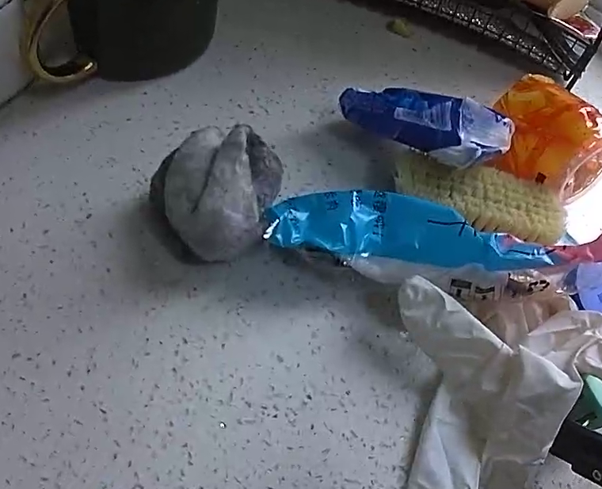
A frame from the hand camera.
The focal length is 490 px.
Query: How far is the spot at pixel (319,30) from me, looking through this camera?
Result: About 14.2 inches.
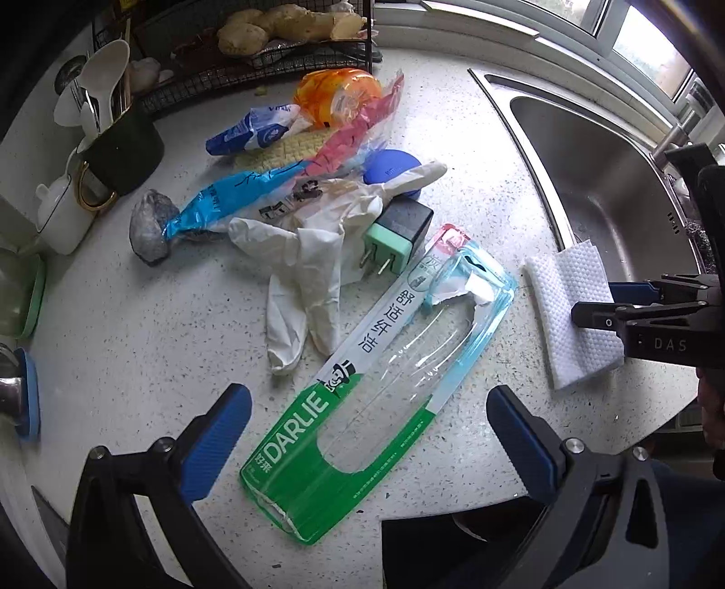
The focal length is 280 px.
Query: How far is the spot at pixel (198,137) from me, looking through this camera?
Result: About 10.2 inches.
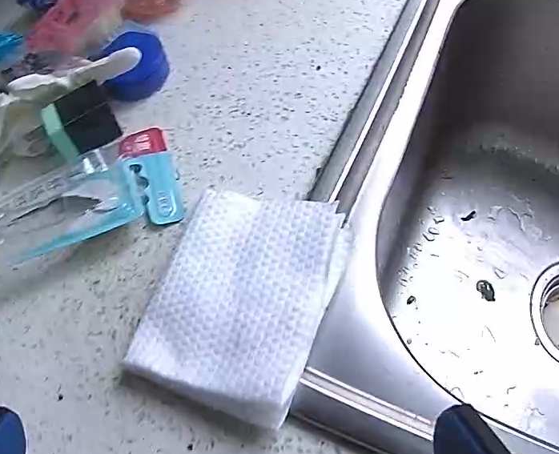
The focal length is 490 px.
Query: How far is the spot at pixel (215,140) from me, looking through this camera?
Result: About 9.7 inches.
